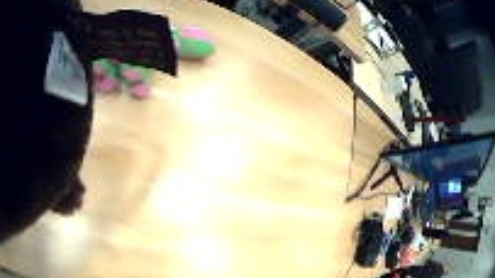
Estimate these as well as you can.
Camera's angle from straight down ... 27°
